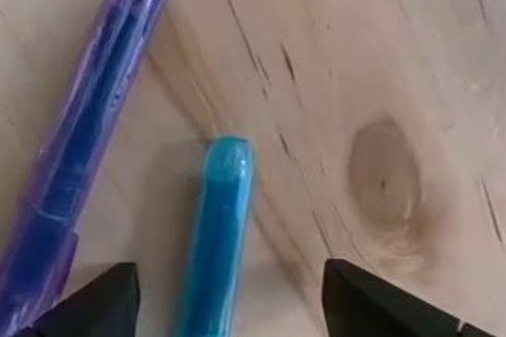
Operator: To find the teal marker @ 204,287 in the image after spotting the purple marker @ 69,157, should I look left or right?
Robot: right
Operator: If the image were rotated 180 degrees in its own plane, which side of the teal marker @ 204,287 would the purple marker @ 69,157 be on, right or left?
Robot: right
